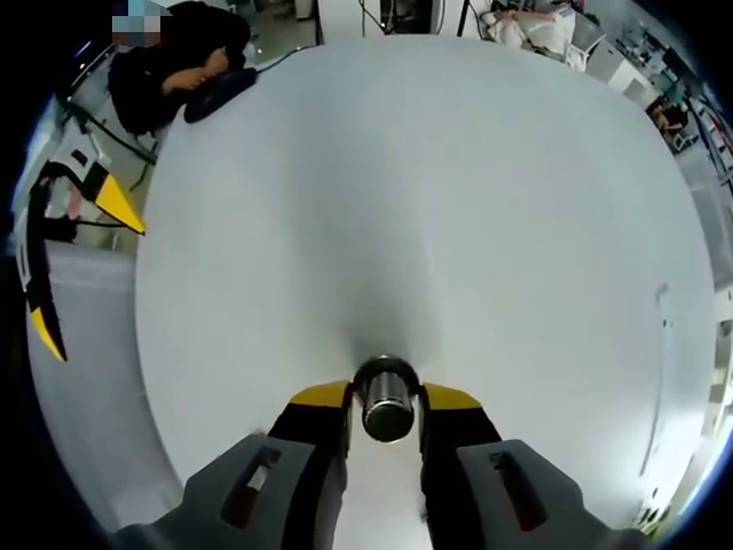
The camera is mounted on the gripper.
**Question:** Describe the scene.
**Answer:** A gripper with yellow-tipped black fingers holds a shiny metal cylindrical object over a large, pale, mostly bare surface. Another yellow-tipped gripper is at the left, and a person in dark clothing sits at the upper left. Cables and assorted items fill the room in the background.

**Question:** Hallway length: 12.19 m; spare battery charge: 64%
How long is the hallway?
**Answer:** 12.19 m

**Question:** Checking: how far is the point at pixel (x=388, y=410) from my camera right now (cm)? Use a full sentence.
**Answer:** From where the picture was taken, the point at pixel (x=388, y=410) is about 7.7cm away.

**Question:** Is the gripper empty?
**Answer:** No, it's holding something.

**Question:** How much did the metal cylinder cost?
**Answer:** I can't tell its price from the photo.

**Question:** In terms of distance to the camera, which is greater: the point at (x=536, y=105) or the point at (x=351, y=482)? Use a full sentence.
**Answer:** Looking at the point at (x=536, y=105) and the point at (x=351, y=482), the one further back is the point at (x=536, y=105).

